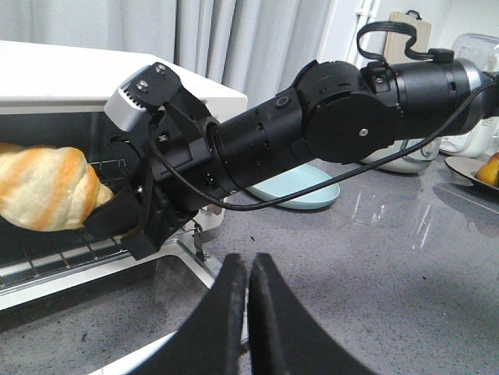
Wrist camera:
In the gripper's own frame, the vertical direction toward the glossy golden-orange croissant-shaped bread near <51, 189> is down.
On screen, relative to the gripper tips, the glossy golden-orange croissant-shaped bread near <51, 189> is higher.
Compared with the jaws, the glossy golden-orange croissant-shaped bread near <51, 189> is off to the left.
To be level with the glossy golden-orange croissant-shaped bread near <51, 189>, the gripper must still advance 17.6 cm.
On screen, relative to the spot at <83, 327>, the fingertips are higher.
